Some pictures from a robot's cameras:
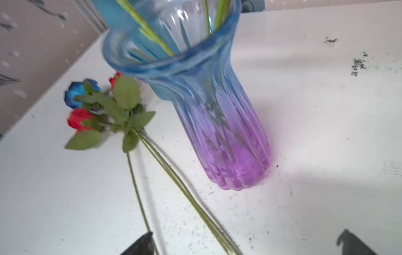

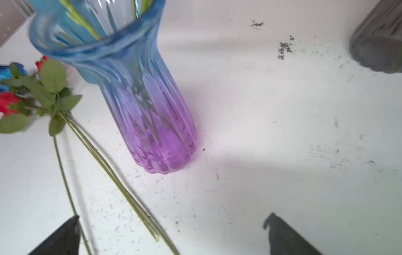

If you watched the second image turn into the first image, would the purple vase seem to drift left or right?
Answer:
right
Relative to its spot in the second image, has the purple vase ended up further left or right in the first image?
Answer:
right
